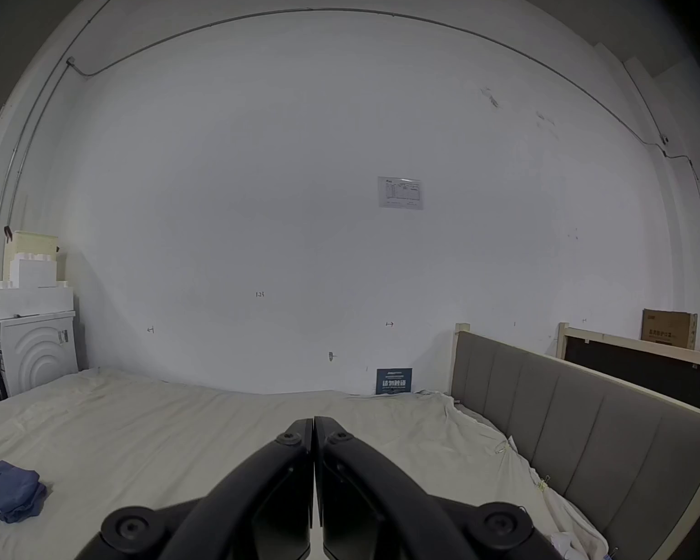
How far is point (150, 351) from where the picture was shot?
3.509 feet

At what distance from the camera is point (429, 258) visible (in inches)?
48.43

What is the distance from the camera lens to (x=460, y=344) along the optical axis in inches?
42.61

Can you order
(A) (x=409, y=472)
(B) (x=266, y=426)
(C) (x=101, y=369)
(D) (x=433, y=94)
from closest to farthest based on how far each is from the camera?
1. (A) (x=409, y=472)
2. (B) (x=266, y=426)
3. (C) (x=101, y=369)
4. (D) (x=433, y=94)

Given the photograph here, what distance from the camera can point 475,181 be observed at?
50.45 inches

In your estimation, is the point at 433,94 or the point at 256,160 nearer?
the point at 256,160

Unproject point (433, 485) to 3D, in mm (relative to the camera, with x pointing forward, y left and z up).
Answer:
(472, -220, -481)

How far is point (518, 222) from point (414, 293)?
783 millimetres

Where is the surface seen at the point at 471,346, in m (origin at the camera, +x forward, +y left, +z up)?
(0.973, -0.507, -0.260)

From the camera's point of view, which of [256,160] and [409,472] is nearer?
[409,472]

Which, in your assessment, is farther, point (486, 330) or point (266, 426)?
point (486, 330)

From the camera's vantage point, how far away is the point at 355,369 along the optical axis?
3.825 ft

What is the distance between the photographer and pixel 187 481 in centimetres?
39.7

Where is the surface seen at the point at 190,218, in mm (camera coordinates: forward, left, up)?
(1135, 799, 337)

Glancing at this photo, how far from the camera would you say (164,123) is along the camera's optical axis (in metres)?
1.14

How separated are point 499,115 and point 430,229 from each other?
1.06 meters

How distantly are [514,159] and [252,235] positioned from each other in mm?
1598

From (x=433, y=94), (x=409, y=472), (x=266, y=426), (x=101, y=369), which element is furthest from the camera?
(x=433, y=94)

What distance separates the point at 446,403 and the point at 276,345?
79.6 centimetres

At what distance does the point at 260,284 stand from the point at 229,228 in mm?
324

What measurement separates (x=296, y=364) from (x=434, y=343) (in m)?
0.68

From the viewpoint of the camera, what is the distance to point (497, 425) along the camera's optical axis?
2.206ft

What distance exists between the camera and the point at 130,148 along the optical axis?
1.11 m
